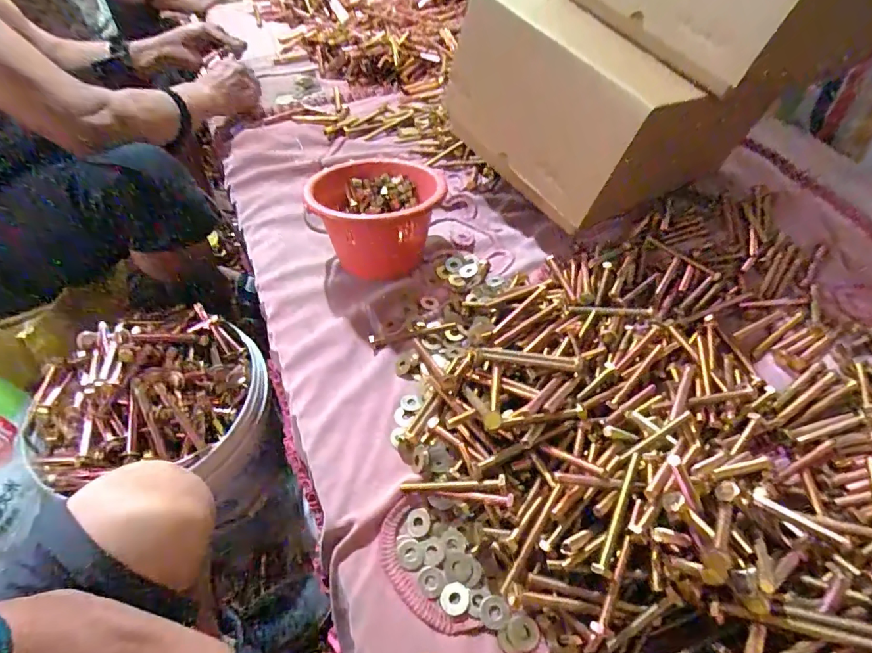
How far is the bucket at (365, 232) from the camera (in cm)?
64.0
